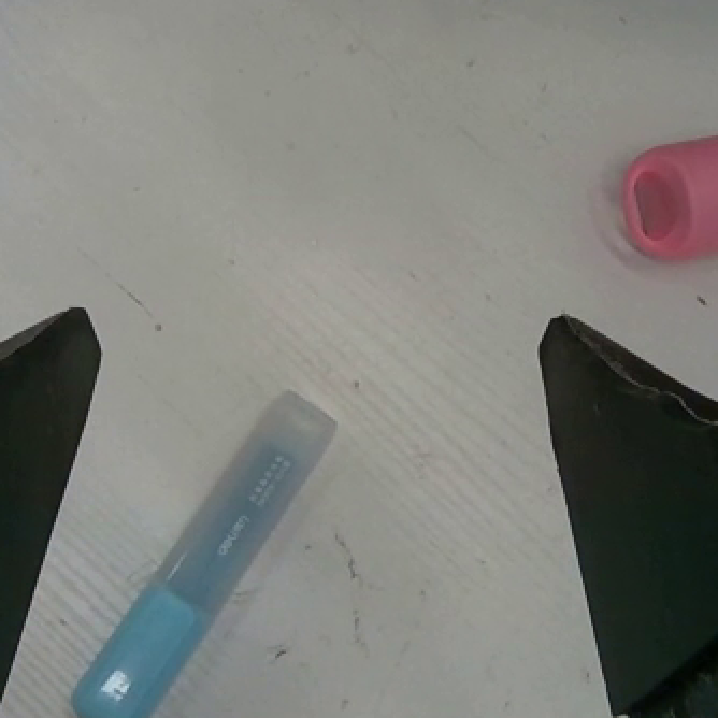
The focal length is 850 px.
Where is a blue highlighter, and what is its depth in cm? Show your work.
Location: (205, 564)
Opposite edges: (173, 546), (233, 588)
Size in pixels = sqrt((233 - 173)**2 + (588 - 546)**2) = 73 px
True size ~ 2.4 cm
Distance = focal length * true size / size in pixels = 850 * 2.4 / 73 = 27.9 cm
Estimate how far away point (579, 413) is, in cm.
12.9
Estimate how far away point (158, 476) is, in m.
0.282
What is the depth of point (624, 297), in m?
0.313
